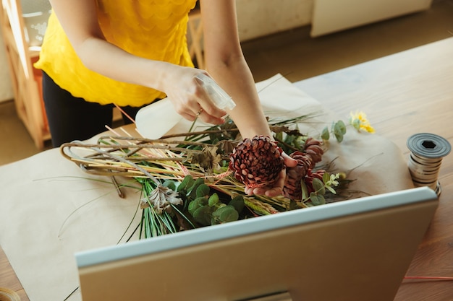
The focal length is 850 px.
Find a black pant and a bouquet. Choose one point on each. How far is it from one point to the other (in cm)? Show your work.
Black pant: at (76, 114), depth ≈ 203.4 cm
Bouquet: at (217, 172), depth ≈ 170.4 cm
Gap in the image plane ≈ 36.7 cm
Depth gap = 203.4 - 170.4 = 33.0 cm
Straight-line distance = sqrt(gap in the image plane^2 + depth gap^2) = sqrt(36.7^2 + 33.0^2) = 49.4 cm
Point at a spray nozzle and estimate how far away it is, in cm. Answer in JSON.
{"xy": [216, 92], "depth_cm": 148.7}
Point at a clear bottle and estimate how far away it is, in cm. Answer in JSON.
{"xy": [169, 117], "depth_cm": 164.7}
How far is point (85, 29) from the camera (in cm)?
168.4
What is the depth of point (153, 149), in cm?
177.4
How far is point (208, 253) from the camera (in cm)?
113.1
